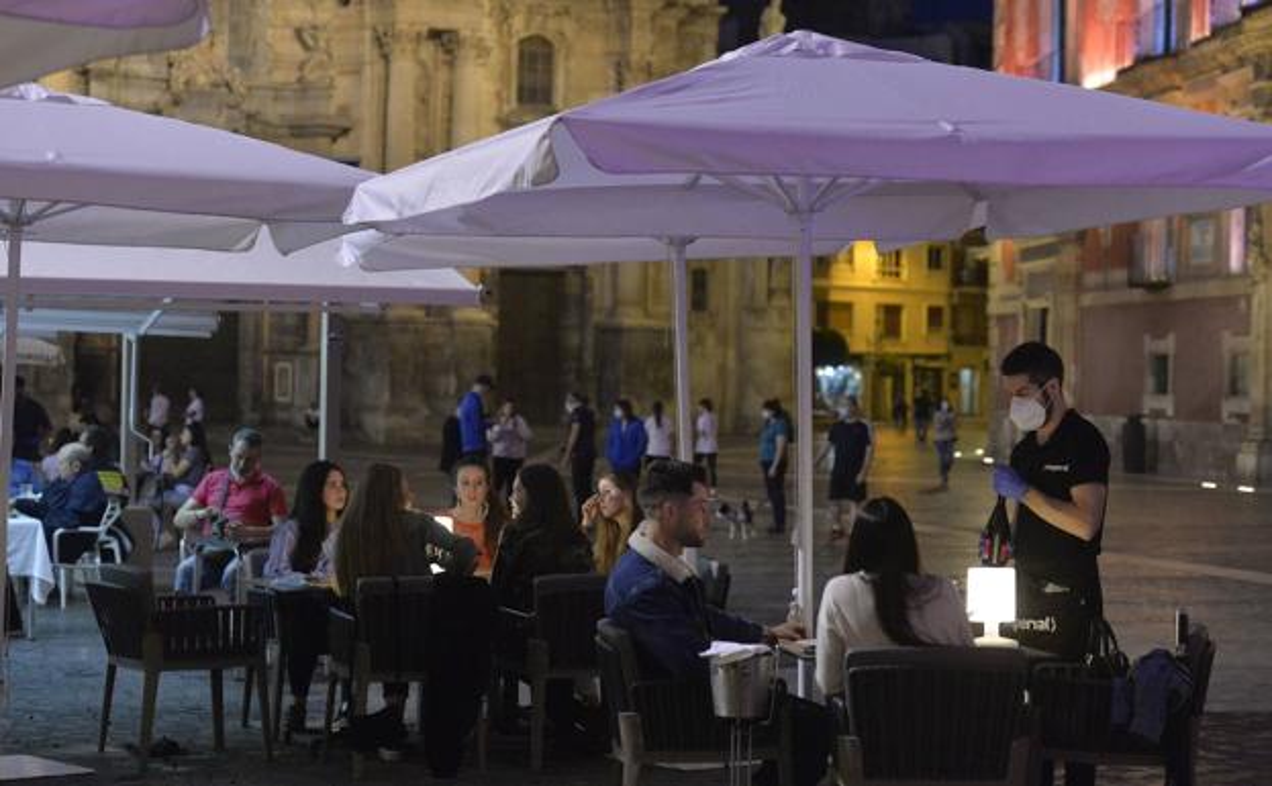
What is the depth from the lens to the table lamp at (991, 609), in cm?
871.1
